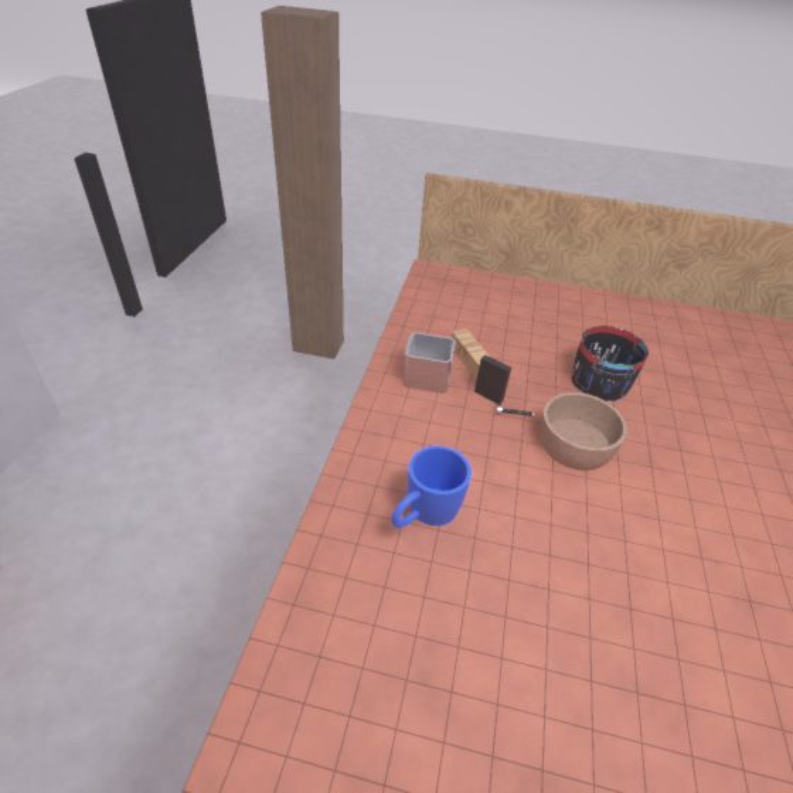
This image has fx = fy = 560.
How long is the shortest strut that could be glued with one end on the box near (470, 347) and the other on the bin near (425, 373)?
1 in
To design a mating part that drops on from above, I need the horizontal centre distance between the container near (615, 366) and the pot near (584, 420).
6 in
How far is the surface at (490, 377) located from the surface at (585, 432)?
6 in
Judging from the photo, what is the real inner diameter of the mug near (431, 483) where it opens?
3 in
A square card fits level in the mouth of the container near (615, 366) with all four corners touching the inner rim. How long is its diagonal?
4 in
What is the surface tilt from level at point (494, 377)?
90°
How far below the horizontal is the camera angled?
42°
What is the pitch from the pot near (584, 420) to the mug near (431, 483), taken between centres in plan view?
10 in
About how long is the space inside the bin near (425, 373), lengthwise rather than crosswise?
3 in
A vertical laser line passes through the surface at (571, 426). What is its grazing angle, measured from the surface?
89°
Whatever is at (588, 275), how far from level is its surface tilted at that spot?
90°
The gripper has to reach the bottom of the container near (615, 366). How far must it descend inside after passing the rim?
3 in
